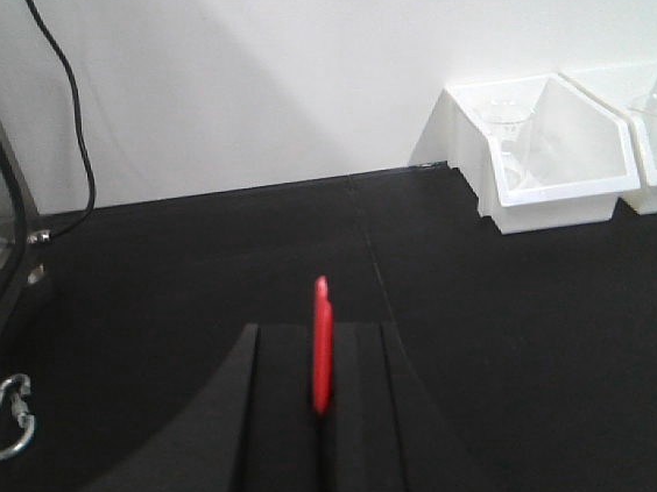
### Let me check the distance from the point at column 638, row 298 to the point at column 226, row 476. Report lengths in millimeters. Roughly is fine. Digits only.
585

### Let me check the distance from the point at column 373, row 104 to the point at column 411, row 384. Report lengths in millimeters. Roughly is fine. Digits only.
728

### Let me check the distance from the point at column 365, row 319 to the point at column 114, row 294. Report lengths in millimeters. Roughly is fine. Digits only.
288

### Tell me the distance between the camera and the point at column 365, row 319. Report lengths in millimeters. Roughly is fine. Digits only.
576

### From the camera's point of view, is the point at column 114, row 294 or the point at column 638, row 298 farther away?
point at column 114, row 294

